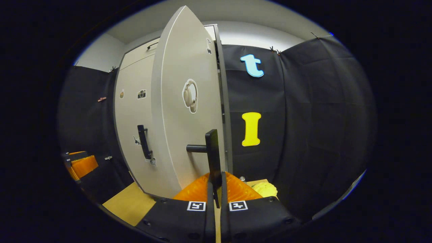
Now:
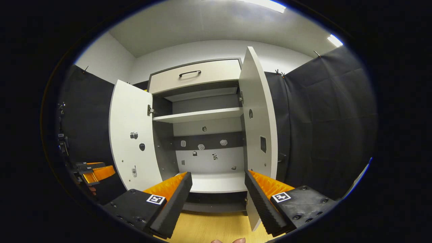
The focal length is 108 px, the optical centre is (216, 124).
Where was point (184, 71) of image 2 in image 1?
[153, 42]
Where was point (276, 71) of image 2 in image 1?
[271, 48]
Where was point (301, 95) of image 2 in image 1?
[298, 73]
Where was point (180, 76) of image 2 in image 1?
[148, 48]
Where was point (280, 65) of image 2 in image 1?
[277, 45]
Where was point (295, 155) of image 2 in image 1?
[290, 139]
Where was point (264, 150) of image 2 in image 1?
moved
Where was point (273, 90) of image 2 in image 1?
[266, 65]
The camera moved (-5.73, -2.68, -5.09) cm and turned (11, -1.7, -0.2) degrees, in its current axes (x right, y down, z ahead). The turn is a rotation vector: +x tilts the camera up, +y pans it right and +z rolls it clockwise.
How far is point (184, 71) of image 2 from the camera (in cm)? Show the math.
Same point in image 1: (153, 42)
Lens distortion: too large to triangulate
Estimated depth ≈ 23.5 cm
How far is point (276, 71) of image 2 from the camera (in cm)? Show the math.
Same point in image 1: (271, 48)
Lens distortion: too large to triangulate
Estimated depth ≈ 57.2 cm
